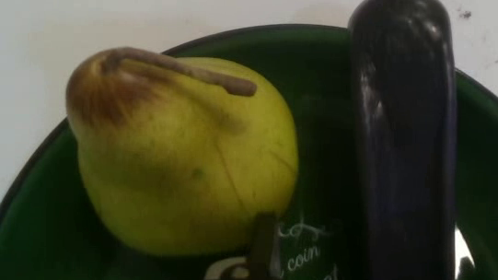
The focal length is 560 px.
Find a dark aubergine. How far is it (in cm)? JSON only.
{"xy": [403, 89], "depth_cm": 19.4}
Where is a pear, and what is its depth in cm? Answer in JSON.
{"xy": [187, 140], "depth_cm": 16.7}
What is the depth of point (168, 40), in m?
0.279
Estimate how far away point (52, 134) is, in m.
0.217
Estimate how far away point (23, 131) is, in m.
0.258
